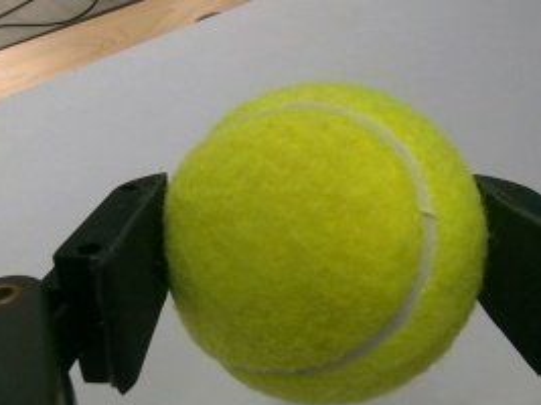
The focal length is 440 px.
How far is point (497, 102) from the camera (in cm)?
32.5
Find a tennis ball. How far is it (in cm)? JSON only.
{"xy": [327, 229], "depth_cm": 7.9}
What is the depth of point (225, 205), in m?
0.086
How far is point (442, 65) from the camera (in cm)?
35.1
